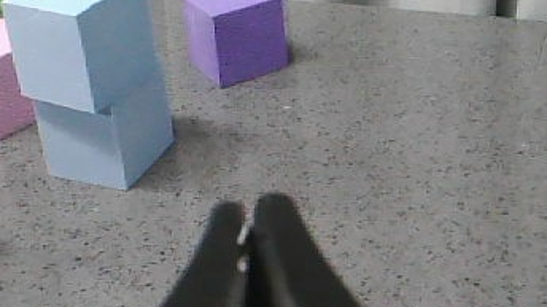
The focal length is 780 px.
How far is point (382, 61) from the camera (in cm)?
61.3
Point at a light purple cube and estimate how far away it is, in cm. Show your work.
Location: (234, 21)
Opposite edges: (190, 43), (284, 19)
Size in the image = √((284 - 190)² + (43 - 19)²) = 97 px
Actual size ≈ 7.7 cm
Depth = focal length × actual size / size in the image = 780 × 7.7 / 97 = 61.9 cm
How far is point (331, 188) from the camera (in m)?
0.465
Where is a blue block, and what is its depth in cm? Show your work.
Location: (80, 29)
Opposite edges: (14, 57), (151, 27)
Size in the image = √((151 - 14)² + (57 - 27)²) = 140 px
Actual size ≈ 8.2 cm
Depth = focal length × actual size / size in the image = 780 × 8.2 / 140 = 45.7 cm
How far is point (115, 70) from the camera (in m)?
0.456
